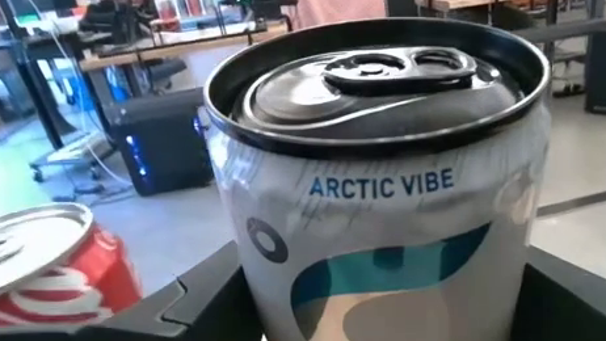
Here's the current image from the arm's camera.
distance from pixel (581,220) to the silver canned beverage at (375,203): 85.9 inches.
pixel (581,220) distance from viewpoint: 71.5 inches.
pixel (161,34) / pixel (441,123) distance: 124.2 inches.
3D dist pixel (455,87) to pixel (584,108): 136.6 inches.
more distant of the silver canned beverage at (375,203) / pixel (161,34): Pixel (161,34).
